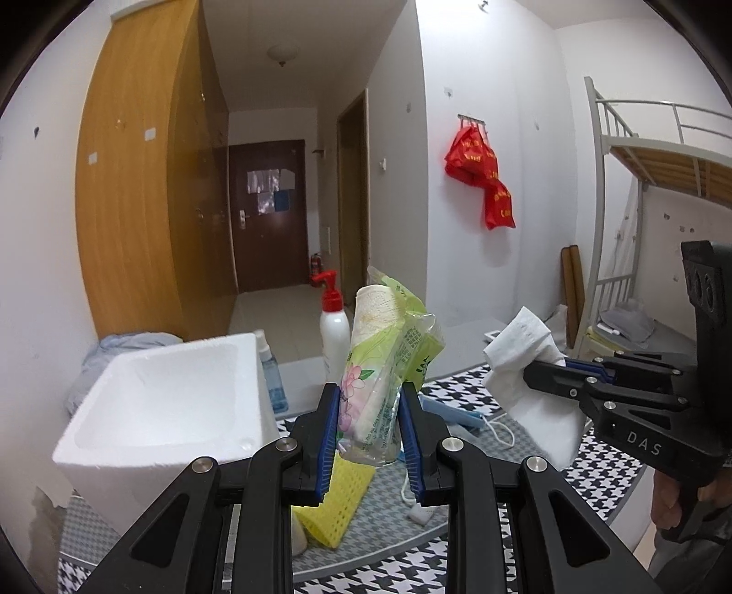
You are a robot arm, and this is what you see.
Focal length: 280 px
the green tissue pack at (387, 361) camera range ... 11 cm.
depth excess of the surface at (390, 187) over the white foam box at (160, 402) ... 142 cm.
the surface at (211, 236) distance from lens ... 204 cm.
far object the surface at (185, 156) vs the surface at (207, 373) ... The surface at (185, 156).
